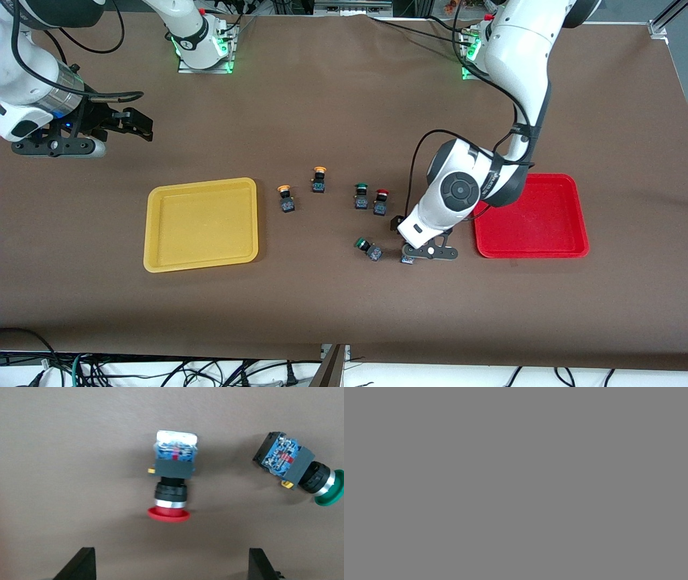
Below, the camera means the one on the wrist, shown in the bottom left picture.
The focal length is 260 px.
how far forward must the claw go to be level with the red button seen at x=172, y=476 6.0 cm.
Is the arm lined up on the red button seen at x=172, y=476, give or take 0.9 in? No.
